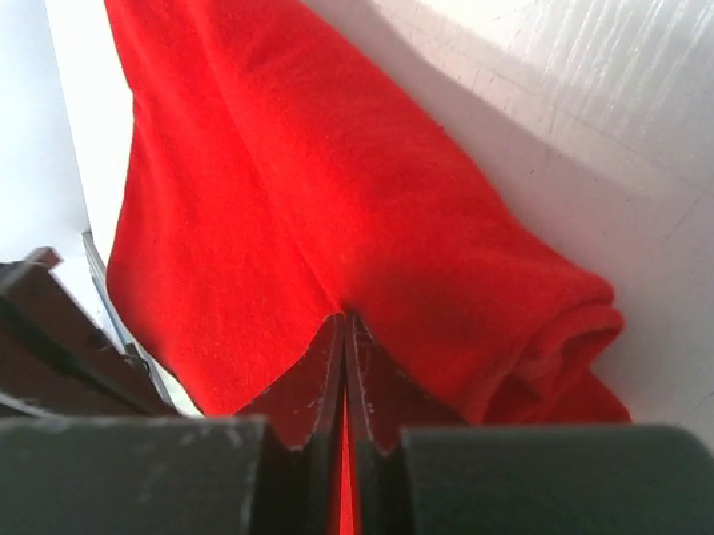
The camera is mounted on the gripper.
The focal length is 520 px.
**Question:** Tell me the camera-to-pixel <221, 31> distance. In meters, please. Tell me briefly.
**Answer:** Depth: 0.154 meters.

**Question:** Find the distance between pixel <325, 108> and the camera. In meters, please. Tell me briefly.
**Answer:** The depth is 0.138 meters.

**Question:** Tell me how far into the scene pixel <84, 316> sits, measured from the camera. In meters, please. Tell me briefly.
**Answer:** The camera is 0.226 meters from pixel <84, 316>.

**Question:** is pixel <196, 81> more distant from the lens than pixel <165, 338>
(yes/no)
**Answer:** no

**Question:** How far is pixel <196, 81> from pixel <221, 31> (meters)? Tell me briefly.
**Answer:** approx 0.042 meters

